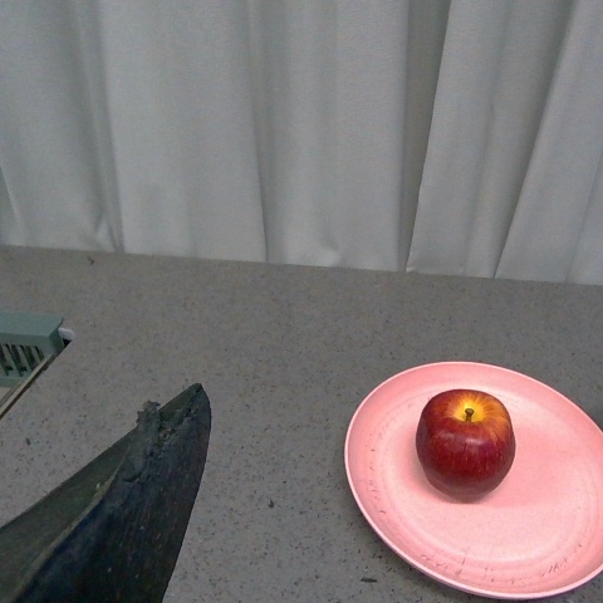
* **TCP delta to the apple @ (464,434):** right 2.4 inches, down 7.6 inches, forward 7.4 inches
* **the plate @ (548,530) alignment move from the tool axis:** right 5.0 inches, down 10.5 inches
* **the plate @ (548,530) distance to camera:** 14.9 inches
